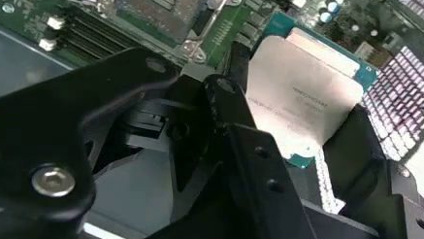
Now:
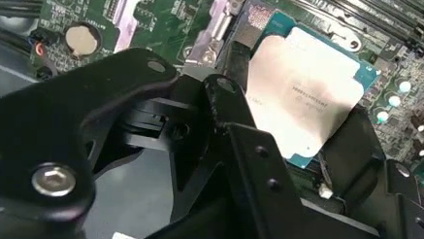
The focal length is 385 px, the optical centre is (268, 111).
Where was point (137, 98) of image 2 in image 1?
on the gripper
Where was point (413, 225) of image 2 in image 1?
on the gripper
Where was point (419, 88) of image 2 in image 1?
hidden
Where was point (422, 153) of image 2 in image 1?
hidden
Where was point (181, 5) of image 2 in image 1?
out of view
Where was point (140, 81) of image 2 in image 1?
on the gripper
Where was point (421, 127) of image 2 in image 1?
hidden
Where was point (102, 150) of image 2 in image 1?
on the gripper
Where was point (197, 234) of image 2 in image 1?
on the gripper
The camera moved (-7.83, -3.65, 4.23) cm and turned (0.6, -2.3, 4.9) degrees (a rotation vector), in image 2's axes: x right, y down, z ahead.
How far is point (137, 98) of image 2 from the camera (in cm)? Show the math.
Match in image 1: it moves with the camera, so can't triangulate
Depth ≈ 9.3 cm
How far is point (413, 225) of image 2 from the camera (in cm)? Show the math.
Match in image 1: it moves with the camera, so can't triangulate
Depth ≈ 9.1 cm
